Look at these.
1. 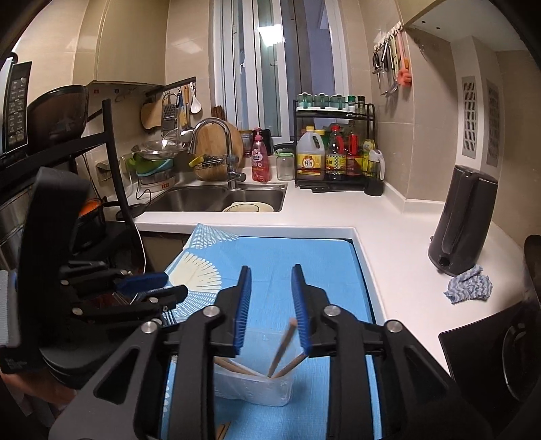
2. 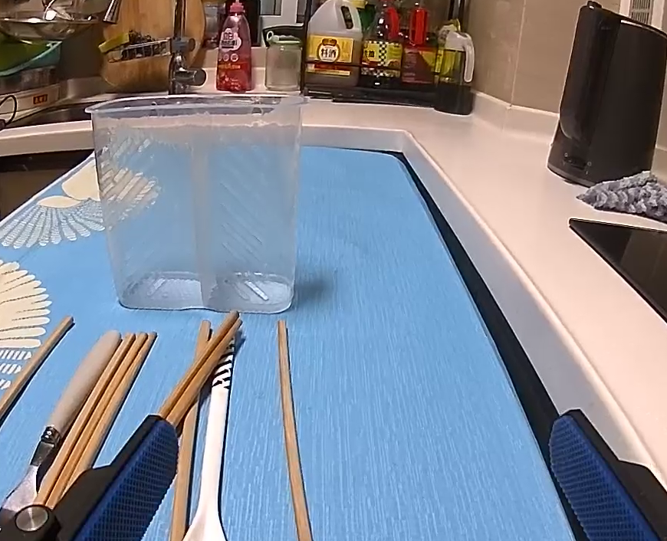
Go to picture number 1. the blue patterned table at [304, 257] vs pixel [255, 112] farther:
pixel [255, 112]
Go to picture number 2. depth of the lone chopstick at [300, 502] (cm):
20.3
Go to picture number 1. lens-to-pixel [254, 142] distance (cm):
101.8
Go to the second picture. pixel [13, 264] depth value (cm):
37.7
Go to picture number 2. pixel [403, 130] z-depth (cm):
77.0
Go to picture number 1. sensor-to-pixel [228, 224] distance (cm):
65.6
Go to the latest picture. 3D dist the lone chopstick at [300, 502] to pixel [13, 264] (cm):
35.9
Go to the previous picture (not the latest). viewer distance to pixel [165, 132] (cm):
108.3
